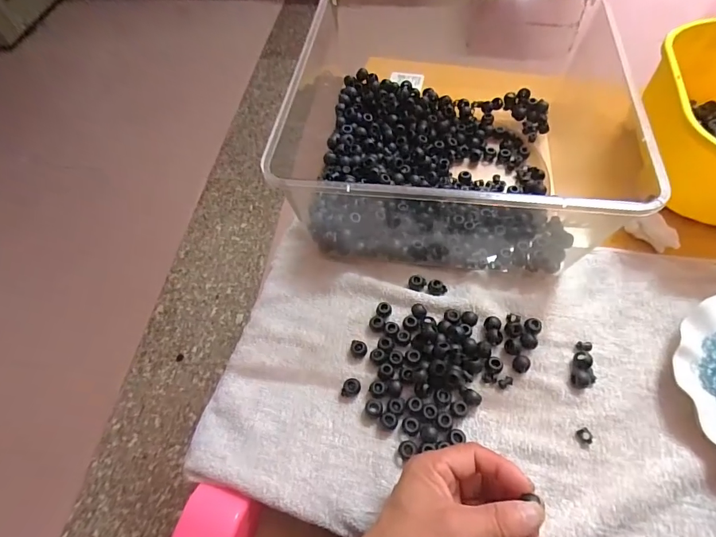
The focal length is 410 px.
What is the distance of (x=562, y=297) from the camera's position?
1.329ft

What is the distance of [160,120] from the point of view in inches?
56.44

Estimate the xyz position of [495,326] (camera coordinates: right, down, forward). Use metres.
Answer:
(0.129, 0.055, 0.380)

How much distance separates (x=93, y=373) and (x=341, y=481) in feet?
2.28

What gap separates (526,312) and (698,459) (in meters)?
0.17

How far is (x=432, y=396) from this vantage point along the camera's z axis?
1.177 feet

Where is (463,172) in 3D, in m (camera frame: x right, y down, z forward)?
(0.125, -0.113, 0.482)

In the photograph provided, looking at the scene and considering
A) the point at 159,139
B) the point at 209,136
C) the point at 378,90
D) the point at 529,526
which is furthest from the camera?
the point at 209,136

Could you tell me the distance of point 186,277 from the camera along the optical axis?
104.2cm

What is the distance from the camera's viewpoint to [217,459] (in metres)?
0.34

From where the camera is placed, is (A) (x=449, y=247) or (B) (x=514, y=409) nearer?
(B) (x=514, y=409)

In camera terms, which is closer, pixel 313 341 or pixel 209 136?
pixel 313 341

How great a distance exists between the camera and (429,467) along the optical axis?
0.29m

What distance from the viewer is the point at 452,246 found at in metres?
0.41

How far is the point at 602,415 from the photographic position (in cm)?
34.7

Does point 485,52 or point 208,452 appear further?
point 485,52

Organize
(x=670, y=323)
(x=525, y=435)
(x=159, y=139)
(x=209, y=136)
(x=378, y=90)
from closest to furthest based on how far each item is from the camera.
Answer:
(x=525, y=435) → (x=670, y=323) → (x=378, y=90) → (x=159, y=139) → (x=209, y=136)

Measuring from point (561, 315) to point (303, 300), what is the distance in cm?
25.7

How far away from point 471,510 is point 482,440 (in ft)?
0.30

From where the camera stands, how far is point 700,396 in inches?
13.29

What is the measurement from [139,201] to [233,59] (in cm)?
83.7

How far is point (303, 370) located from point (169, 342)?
2.268 ft

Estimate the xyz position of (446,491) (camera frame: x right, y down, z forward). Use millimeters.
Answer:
(60, 152, 276)
